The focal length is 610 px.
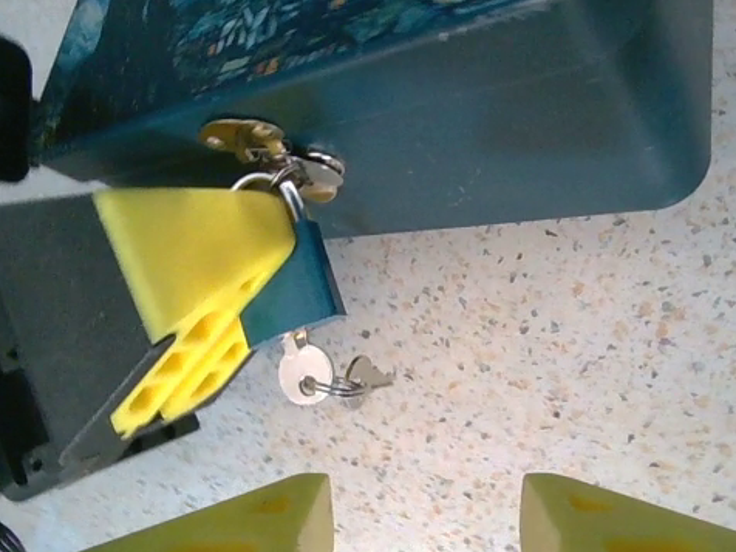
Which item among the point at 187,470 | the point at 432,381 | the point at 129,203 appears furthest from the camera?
the point at 187,470

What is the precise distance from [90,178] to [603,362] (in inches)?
6.24

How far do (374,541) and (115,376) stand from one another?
124mm

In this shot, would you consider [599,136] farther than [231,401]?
No

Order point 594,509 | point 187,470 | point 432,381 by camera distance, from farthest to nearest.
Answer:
1. point 187,470
2. point 432,381
3. point 594,509

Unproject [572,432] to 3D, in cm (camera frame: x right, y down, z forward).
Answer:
(6.0, 4.6, 17.2)

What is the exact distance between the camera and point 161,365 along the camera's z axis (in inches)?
5.22

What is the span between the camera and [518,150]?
0.123m

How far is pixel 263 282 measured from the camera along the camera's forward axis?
0.464 ft

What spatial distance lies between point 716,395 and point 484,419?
6.9cm

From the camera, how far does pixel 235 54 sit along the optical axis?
0.128 metres

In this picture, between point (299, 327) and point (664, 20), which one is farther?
point (299, 327)

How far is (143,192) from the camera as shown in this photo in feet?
0.435

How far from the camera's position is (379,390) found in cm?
21.8

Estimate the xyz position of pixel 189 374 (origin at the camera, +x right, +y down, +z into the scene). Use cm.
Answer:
(-4.4, 2.4, 15.2)

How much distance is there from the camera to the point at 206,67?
134 mm

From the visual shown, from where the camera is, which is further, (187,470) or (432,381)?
(187,470)

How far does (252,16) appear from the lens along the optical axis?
0.129 metres

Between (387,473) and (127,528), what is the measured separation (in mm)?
166

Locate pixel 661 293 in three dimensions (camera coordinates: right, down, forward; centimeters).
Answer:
(8.1, 0.5, 16.0)

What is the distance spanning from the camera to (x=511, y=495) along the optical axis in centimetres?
18.2

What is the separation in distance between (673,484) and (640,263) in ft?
0.197

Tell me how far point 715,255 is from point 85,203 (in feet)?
0.500
